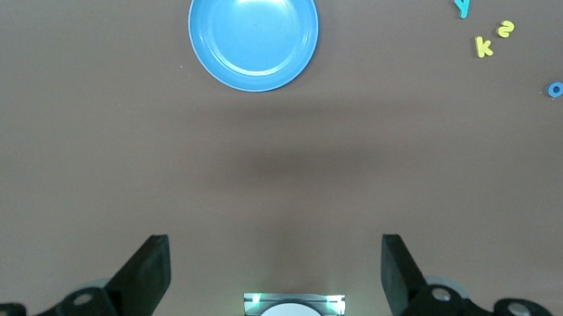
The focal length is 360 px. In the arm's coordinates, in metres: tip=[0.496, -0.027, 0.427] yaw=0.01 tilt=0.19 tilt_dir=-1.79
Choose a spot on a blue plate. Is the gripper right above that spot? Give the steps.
Blue plate: at (252, 24)
Where the gripper would land: (304, 73)
Gap right in the image ≈ -0.078 m
Gap up in the image ≈ 0.080 m
Image right, in the arm's axes = (cos(yaw), sin(yaw)) = (cos(0.01), sin(0.01)) = (1.000, 0.010)
Image up, in the arm's axes = (-sin(yaw), cos(yaw)) = (-0.010, 1.000)
Move = gap right * image right + gap up * image up = -0.078 * (1.000, 0.010) + 0.080 * (-0.010, 1.000) = (-0.079, 0.079) m
New position = tip + move = (0.496, -0.027) + (-0.079, 0.079) = (0.417, 0.052) m
Distance to move = sqrt((-0.079)^2 + 0.079^2) = 0.112 m
Lined up (within 0.02 m)? 0.112 >= 0.02, so no
